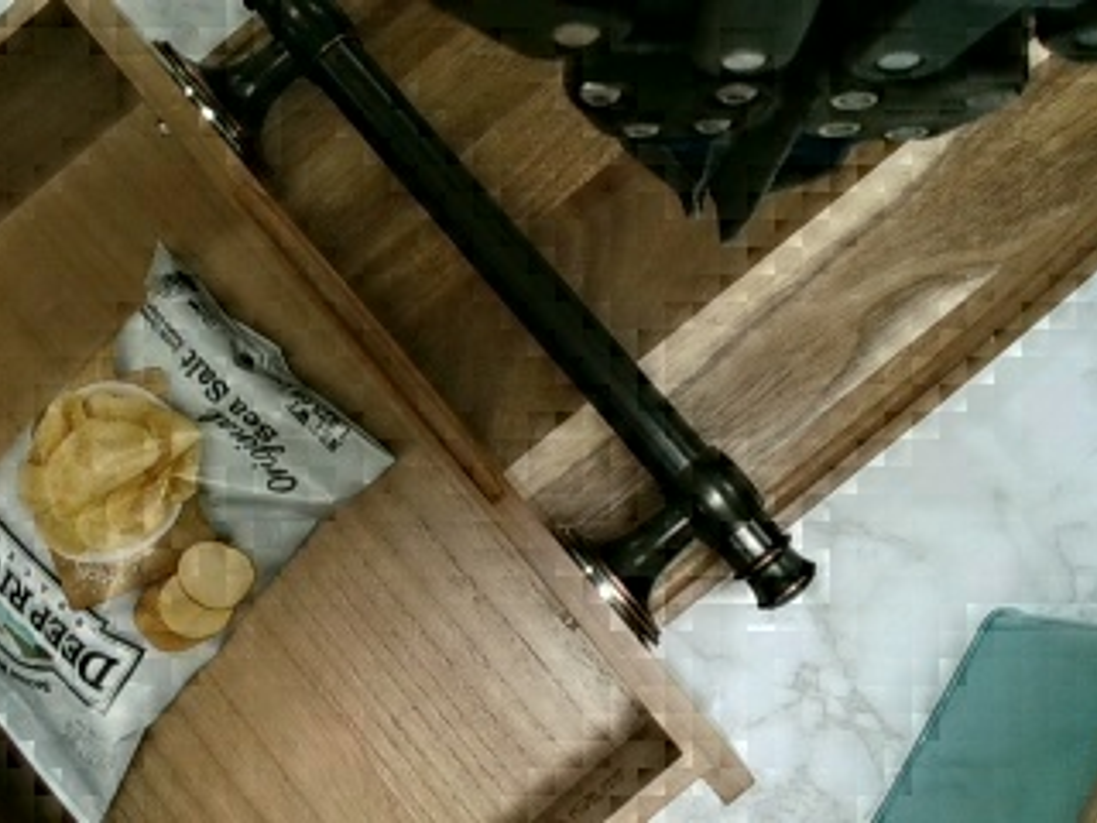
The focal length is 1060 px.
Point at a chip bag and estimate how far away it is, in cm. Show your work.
Location: (155, 495)
Opposite edges: (16, 447), (230, 623)
Span in the image = √((230 - 16)² + (623 - 447)²) = 277 px
Physical span ≈ 10.5 cm
Distance = focal length · physical span / span in the image = 1060 · 10.5 / 277 = 40.2 cm
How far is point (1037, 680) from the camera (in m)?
0.365
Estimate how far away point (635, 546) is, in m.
0.360
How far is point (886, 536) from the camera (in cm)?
43.7
